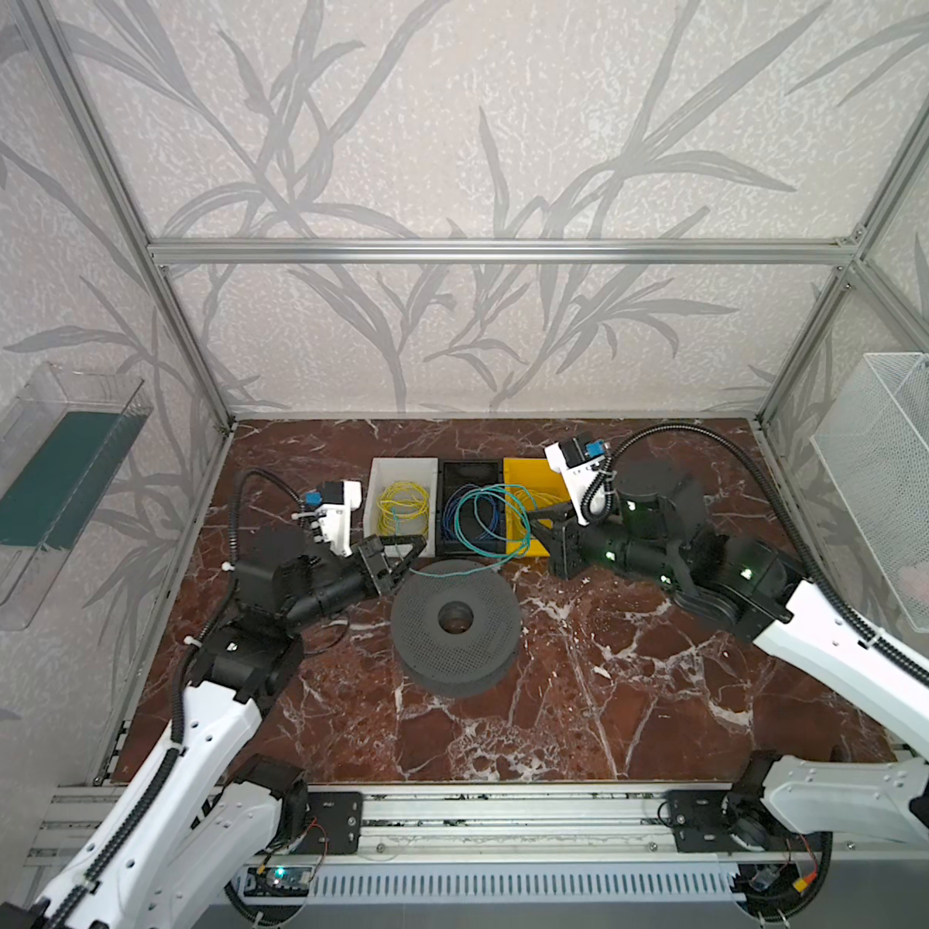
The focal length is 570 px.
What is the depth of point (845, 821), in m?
0.56
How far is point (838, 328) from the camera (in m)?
1.05
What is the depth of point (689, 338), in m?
1.14
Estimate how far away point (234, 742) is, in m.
0.51
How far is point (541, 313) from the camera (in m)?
1.09
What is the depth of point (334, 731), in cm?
83.2
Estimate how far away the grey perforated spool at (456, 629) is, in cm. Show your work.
Endpoints: (392, 629), (520, 629)
True span ≈ 19.5 cm
Apparent span = 520 - 392 = 128 px
Depth = focal length × true span / apparent span = 570 × 19.5 / 128 = 86.8 cm
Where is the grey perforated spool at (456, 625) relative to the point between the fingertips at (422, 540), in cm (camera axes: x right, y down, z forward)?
3.7, 16.5, 21.2
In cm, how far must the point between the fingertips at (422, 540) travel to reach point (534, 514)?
15.0
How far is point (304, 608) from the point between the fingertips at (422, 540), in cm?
17.2
